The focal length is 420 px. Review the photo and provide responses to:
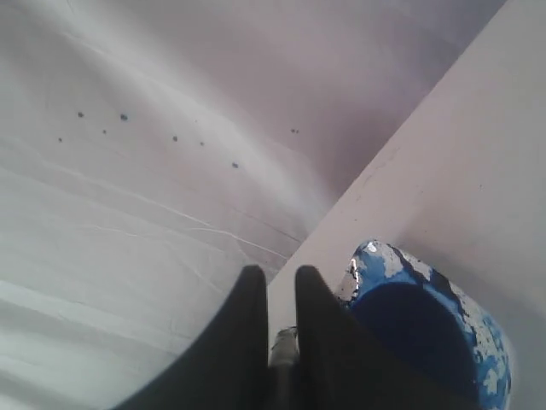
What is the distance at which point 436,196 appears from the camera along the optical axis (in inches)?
16.63

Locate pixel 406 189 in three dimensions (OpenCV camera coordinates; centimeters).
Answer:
(15.1, 0.3, 47.4)

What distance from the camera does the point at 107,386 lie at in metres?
1.027

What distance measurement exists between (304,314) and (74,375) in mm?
1105

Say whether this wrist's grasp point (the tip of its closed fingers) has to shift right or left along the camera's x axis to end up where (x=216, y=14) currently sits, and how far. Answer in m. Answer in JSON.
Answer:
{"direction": "left", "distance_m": 0.076}

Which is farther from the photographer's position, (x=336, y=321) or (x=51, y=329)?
(x=51, y=329)

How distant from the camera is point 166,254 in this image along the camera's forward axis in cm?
80.0

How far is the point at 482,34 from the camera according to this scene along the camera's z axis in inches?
18.89

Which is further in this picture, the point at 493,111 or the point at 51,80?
the point at 51,80

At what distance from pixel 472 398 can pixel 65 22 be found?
623 millimetres

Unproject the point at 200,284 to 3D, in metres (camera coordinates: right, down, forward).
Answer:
(-0.144, 0.196, 0.844)

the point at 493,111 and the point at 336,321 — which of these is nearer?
the point at 336,321

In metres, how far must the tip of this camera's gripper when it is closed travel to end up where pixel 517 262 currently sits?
0.259

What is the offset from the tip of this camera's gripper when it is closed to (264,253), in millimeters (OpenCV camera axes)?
(-15, 93, 680)

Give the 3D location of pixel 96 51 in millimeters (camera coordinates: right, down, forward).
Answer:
(-247, -190, 598)

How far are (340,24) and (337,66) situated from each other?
0.183 ft

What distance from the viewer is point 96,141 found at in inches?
26.55

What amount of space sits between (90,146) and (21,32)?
0.183m

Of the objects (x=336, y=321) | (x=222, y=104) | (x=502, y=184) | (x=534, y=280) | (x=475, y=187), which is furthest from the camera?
(x=222, y=104)

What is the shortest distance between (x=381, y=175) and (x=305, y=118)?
0.535ft

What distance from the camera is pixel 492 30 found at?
0.466 metres

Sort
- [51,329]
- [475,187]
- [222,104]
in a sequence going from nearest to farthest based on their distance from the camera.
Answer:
[475,187]
[222,104]
[51,329]

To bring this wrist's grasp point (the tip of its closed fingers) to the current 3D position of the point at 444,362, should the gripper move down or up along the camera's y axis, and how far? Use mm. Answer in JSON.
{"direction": "down", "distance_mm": 97}

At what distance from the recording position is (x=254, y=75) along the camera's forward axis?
609 mm

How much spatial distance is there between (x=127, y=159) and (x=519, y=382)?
0.603 m

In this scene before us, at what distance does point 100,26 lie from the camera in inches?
22.76

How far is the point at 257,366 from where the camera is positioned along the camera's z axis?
0.091 meters
